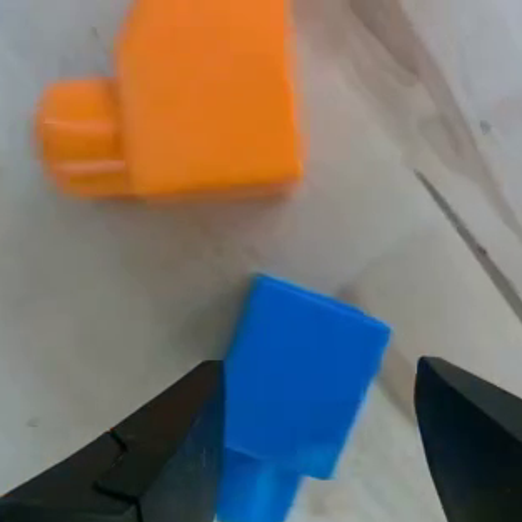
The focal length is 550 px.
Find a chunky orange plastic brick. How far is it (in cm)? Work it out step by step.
Pixel: (194, 100)
Endpoints: (38, 103), (295, 96)
Apparent size = sqrt((295 - 38)^2 + (103 - 96)^2) = 257 px
Real size: about 5.6 cm
Depth = focal length * real size / apparent size = 550 * 5.6 / 257 = 12.0 cm
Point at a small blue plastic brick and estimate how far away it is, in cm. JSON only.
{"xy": [292, 397], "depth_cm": 11.9}
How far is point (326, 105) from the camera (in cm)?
14.6
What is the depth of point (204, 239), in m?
0.15
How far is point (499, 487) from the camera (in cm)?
7.4
